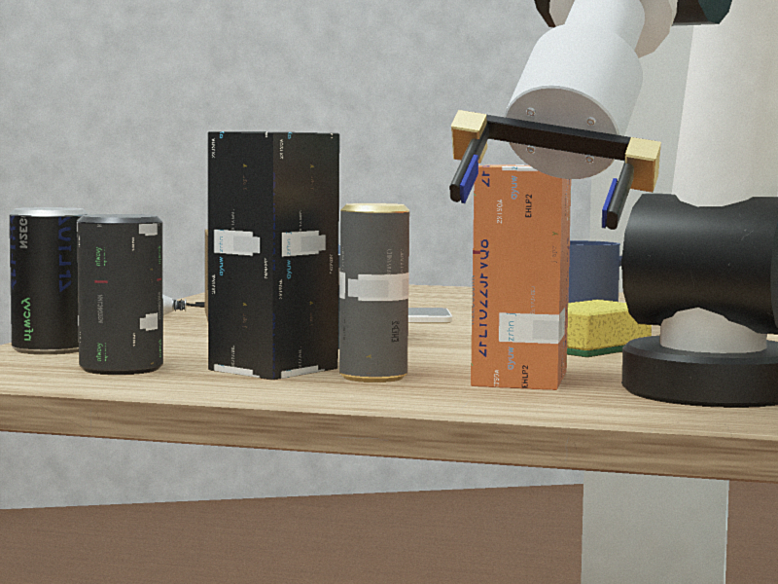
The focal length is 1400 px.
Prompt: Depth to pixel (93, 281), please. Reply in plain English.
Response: Roughly 42.5 in.

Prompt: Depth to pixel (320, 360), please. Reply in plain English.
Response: Roughly 43.8 in.

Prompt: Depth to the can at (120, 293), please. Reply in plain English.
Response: Roughly 42.4 in.

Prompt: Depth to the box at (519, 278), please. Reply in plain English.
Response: Roughly 40.9 in.

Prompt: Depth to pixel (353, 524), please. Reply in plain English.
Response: Roughly 144.4 in.

